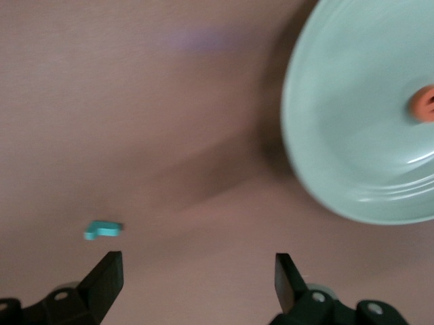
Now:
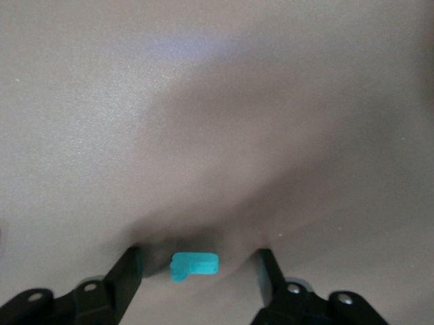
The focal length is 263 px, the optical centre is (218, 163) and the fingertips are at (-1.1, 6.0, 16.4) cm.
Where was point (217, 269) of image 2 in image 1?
[119, 233]
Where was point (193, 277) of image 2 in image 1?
[102, 237]
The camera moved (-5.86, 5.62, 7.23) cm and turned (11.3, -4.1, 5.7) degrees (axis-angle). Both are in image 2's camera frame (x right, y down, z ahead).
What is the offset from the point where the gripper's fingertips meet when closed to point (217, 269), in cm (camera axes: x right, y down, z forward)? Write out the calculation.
Match in image 1: (119, 233)
Lens distortion: small
With the camera's turn undone = (119, 233) rotated by (-11.3, 4.1, -5.7) degrees = (144, 299)
Disparity in x = 144 - 217 = -73 px
Pixels from centre = 144 - 218 = -74 px
Depth = (focal length · move right - pixels from centre · move ahead) / disparity = (263 · (-5.86) - (-74) · 7.23) / (-73) = (-1541.18 - (-535.02)) / (-73) = -1006.16 / (-73) = 13.8 cm
Right of the camera = (x - centre x) · depth / focal length = (217 - 218) · 13.8 / 263 = -0.1 cm
Down from the camera = (y - centre y) · depth / focal length = (269 - 163) · 13.8 / 263 = 5.6 cm
From the fingertips = (right, down, depth) - fingertips = (-0.1, 5.6, 13.8) - (-1.1, 6.0, 16.4) = (1.0, -0.4, -2.6) cm
Would the fingertips close on that exact spot? maybe
